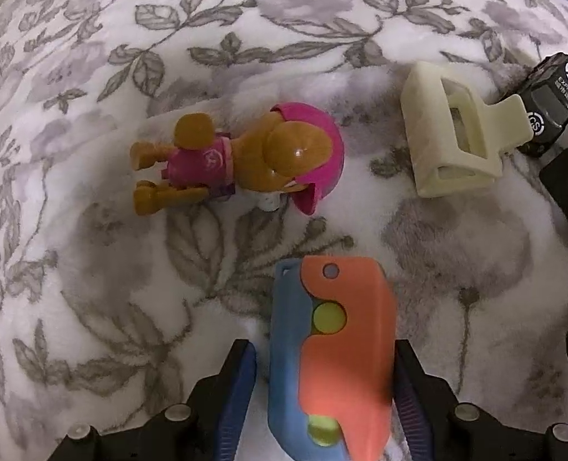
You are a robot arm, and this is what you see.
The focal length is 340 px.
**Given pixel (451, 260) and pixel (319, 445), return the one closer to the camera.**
Pixel (319, 445).

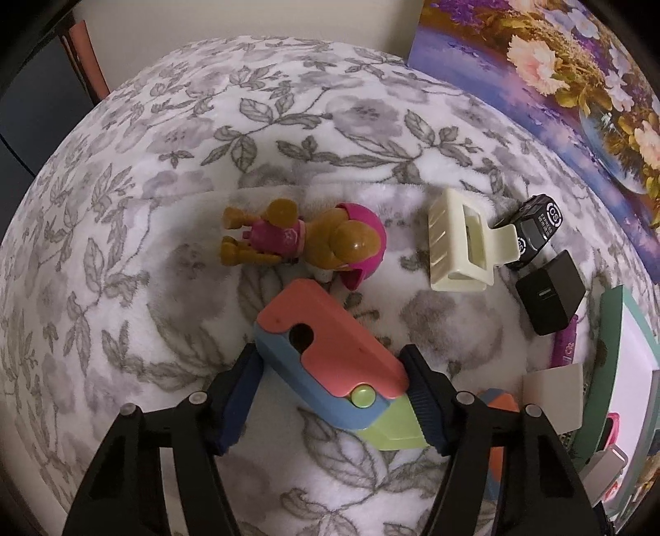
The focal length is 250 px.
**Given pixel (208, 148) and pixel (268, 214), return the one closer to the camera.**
Pixel (268, 214).

